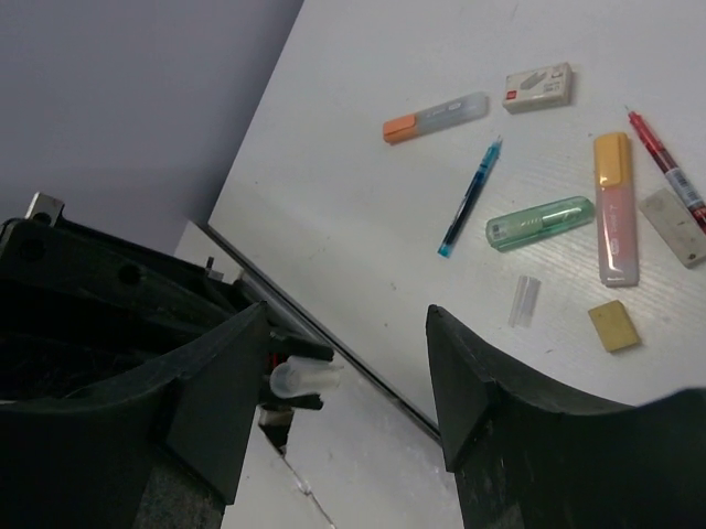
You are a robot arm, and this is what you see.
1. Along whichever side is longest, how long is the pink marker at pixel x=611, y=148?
115 mm
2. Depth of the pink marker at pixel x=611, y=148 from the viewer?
325 mm
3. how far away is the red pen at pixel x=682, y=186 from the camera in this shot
297 mm
